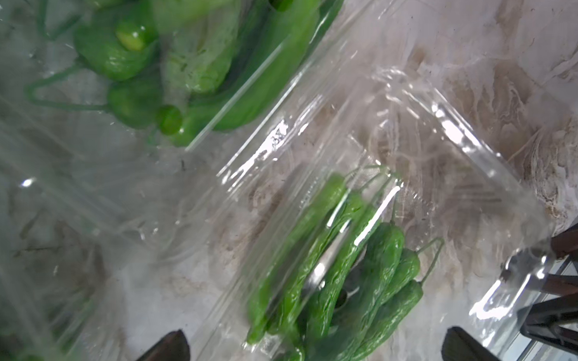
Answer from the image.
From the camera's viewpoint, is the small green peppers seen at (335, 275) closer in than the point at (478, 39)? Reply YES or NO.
YES.
